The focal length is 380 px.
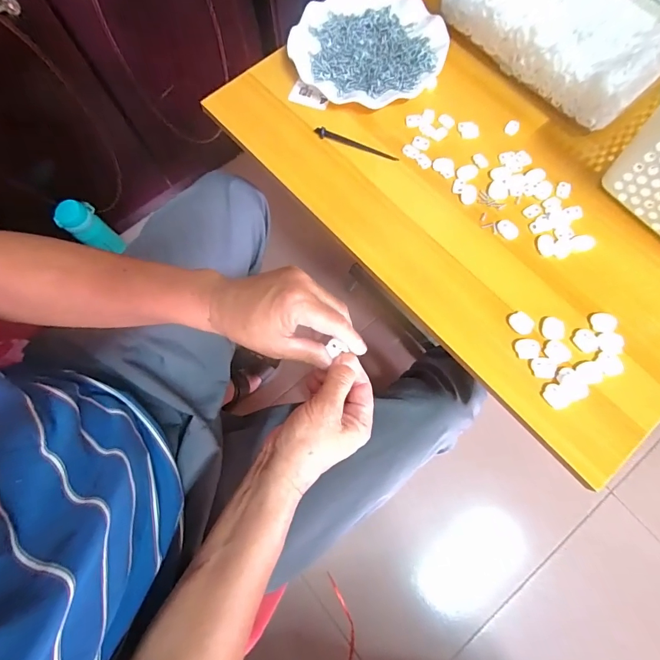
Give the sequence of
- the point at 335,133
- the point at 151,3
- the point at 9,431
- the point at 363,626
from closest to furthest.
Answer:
1. the point at 9,431
2. the point at 335,133
3. the point at 151,3
4. the point at 363,626

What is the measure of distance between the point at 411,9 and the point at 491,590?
3.260 feet

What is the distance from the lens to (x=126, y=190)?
853 mm

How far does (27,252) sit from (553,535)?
98.3cm

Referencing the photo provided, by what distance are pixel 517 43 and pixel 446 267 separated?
26.9 centimetres

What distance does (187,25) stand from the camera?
718 mm

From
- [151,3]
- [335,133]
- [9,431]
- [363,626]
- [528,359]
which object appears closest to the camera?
[9,431]

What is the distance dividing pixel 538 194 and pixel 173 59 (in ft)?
2.42

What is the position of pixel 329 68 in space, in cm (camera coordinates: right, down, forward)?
(-0.1, -31.6, 45.9)

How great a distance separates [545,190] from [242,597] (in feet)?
1.59

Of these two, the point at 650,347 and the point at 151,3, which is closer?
the point at 650,347

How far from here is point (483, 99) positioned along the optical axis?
1.507 ft

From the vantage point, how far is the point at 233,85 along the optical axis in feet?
1.56

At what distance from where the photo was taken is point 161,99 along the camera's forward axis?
2.552 ft

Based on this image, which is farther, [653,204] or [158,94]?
[158,94]

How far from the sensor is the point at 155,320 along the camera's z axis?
350 mm

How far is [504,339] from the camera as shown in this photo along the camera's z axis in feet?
1.24

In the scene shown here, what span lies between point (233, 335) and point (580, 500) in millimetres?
841

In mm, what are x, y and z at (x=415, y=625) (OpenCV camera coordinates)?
(167, 580, 746)

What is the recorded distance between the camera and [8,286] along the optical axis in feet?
1.04

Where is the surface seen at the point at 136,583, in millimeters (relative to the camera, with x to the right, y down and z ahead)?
(-159, 208, 312)

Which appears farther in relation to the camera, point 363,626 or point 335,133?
point 363,626

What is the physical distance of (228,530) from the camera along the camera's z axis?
30.3 cm
